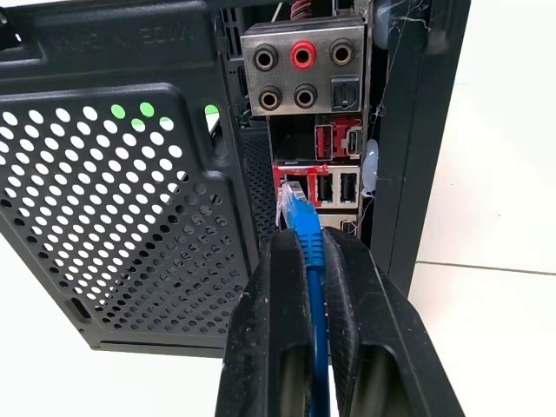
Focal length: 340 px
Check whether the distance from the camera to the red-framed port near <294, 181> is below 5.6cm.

no

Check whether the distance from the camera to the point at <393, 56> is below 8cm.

no

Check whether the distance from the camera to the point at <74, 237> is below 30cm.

yes

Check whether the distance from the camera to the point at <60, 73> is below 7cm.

no

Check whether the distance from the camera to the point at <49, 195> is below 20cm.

yes

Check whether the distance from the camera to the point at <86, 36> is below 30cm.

yes

